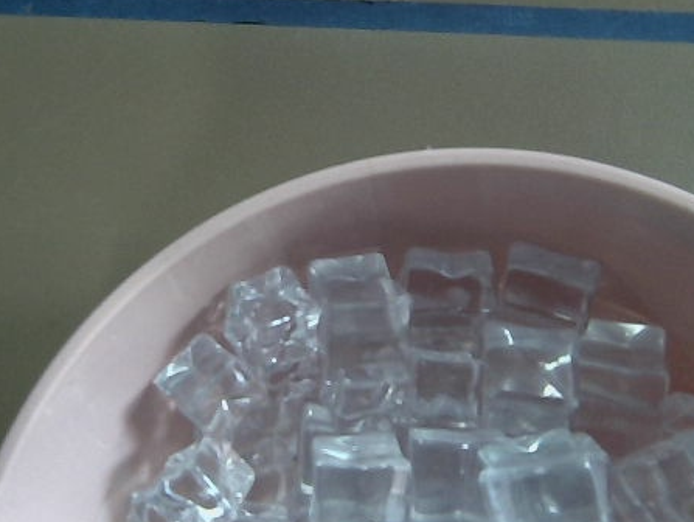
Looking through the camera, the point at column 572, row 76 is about 239mm away.
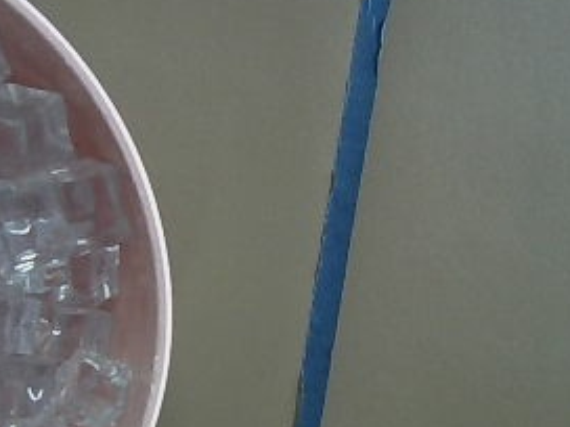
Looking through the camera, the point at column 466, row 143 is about 340mm away.
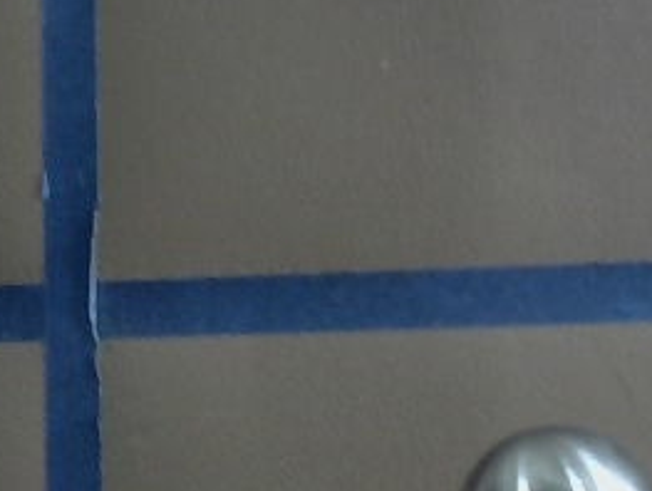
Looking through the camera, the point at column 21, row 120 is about 208mm away.
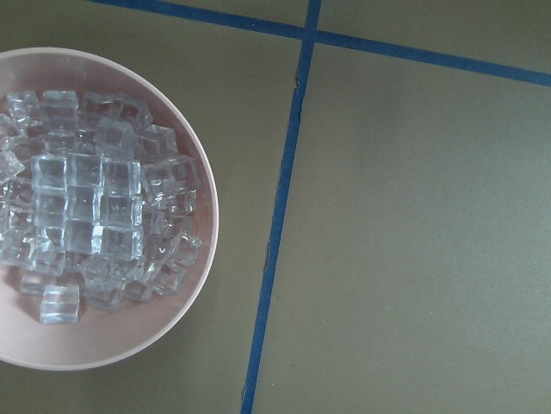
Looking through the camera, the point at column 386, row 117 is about 344mm away.
